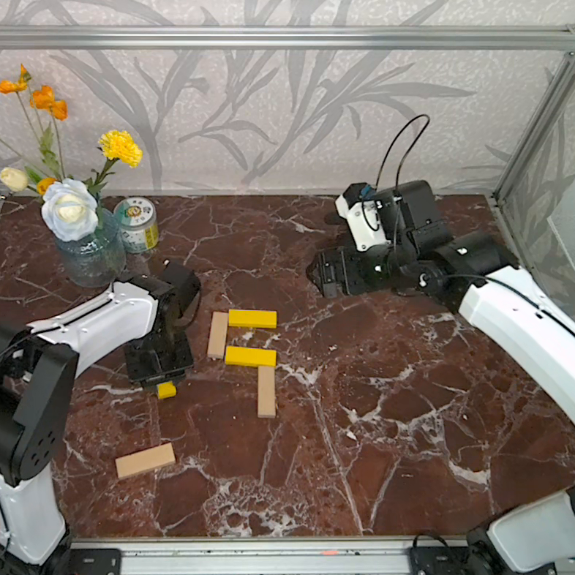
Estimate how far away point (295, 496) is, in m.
0.825
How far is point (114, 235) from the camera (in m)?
1.019
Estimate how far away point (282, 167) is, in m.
1.226
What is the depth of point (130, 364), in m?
0.832
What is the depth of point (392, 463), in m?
0.857
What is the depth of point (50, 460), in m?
0.523
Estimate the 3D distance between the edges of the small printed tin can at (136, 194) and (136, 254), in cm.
12.3
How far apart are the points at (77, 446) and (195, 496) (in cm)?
20.8
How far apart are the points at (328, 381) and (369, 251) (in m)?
0.336
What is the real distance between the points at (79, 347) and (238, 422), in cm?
45.5
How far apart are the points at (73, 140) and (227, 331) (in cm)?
53.2
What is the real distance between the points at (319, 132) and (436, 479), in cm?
69.4
